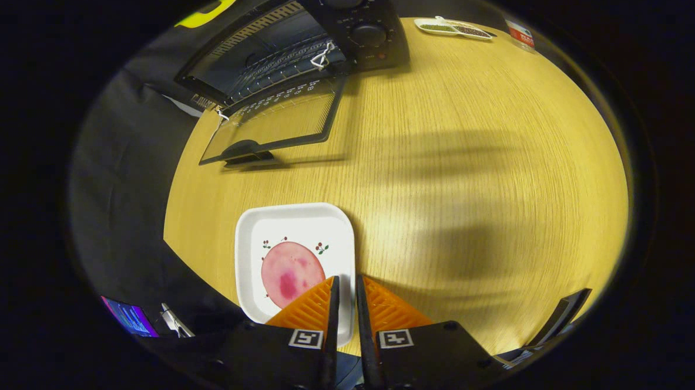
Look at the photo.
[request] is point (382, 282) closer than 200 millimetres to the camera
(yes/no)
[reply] Yes
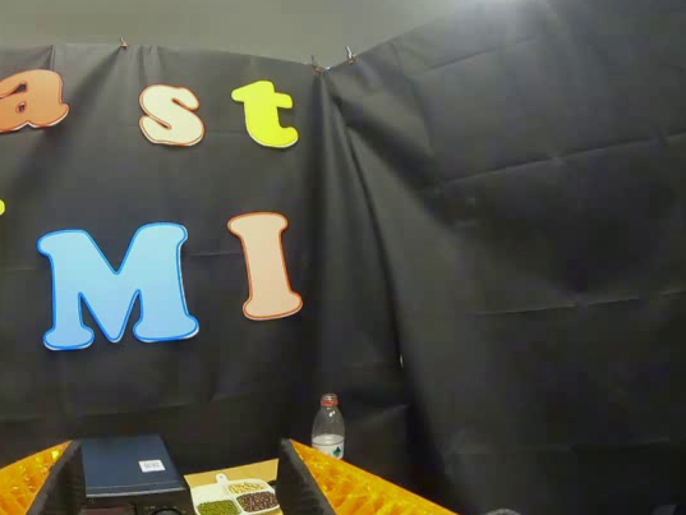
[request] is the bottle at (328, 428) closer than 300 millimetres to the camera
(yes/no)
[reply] No
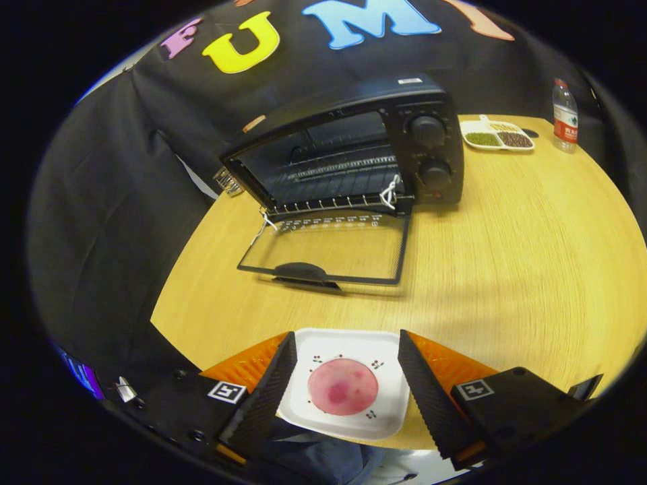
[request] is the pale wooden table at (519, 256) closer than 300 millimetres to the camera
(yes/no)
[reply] Yes
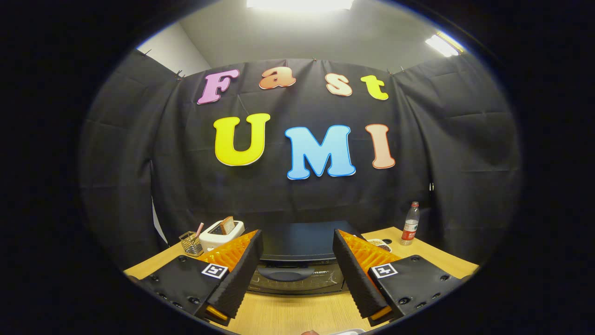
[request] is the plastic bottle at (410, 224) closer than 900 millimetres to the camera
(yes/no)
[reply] Yes
